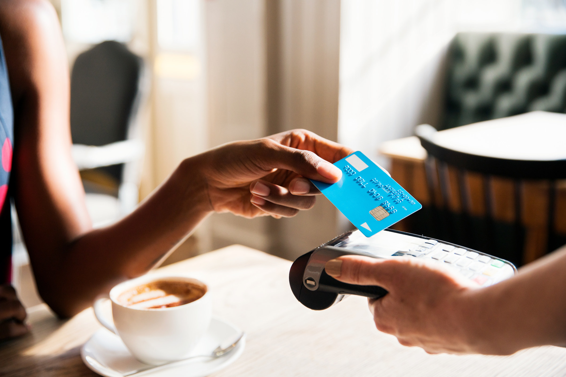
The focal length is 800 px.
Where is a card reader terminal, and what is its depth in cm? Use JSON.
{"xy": [385, 247], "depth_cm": 62.6}
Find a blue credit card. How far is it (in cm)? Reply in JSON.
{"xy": [368, 195], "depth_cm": 63.8}
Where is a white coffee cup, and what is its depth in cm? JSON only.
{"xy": [157, 323], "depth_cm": 64.2}
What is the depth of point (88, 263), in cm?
82.9
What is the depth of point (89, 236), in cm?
84.2
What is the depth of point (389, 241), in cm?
63.9
